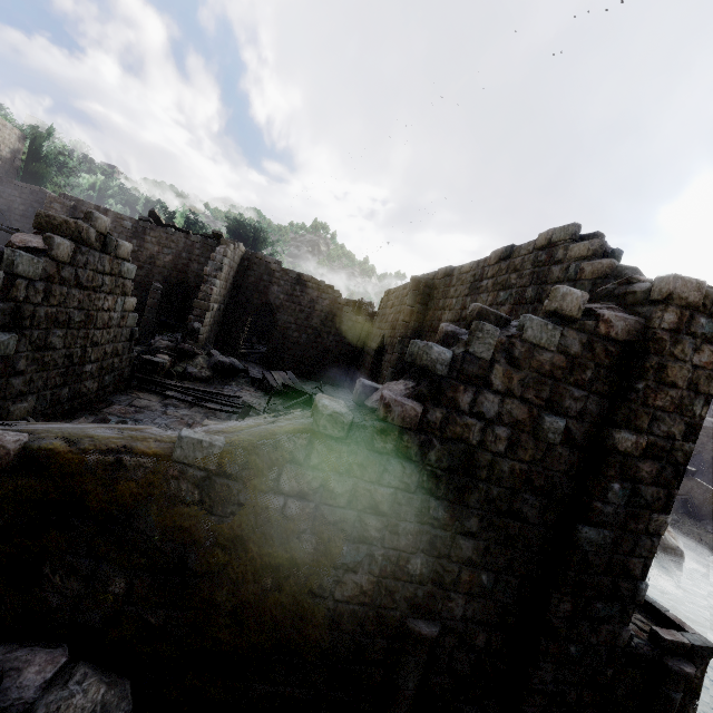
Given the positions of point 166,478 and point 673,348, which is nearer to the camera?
point 166,478

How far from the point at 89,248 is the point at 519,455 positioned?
852cm

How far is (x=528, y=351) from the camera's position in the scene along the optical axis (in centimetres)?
493

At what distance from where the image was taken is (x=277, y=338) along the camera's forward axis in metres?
23.6

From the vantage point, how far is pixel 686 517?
91.7ft

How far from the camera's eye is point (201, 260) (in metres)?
22.3

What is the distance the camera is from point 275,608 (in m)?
4.61

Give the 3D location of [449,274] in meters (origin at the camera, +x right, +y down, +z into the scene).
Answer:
(3.33, -2.93, 12.75)

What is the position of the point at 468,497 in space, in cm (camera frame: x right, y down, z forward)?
(157, 198, 501)

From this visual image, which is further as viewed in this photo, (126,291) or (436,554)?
(126,291)

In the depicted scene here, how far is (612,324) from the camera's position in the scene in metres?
4.99

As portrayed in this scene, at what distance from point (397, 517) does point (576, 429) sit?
288 cm

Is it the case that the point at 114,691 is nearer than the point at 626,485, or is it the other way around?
the point at 114,691

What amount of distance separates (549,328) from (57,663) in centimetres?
707

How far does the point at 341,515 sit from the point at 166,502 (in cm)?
216

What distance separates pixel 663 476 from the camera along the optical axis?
201 inches

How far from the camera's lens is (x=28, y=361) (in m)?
6.14

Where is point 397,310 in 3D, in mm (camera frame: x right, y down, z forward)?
(2064, -2347, 18094)

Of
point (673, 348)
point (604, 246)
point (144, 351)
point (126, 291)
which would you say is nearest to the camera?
point (673, 348)

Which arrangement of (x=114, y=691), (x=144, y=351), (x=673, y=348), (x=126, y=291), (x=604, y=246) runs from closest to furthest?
(x=114, y=691) < (x=673, y=348) < (x=604, y=246) < (x=126, y=291) < (x=144, y=351)

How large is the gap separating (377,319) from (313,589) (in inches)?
722

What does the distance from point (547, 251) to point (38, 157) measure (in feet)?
137

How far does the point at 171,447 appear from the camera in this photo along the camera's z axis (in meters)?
4.40
